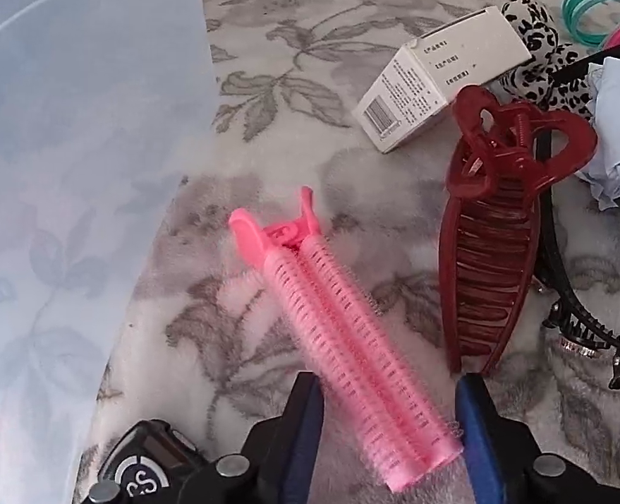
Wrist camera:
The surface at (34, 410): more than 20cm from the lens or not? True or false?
false
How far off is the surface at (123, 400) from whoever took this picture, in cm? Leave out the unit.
13.9
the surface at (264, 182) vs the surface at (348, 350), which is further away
surface at (264, 182)
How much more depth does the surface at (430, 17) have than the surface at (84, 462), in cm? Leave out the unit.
11.9
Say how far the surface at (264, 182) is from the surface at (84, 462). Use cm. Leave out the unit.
13.2
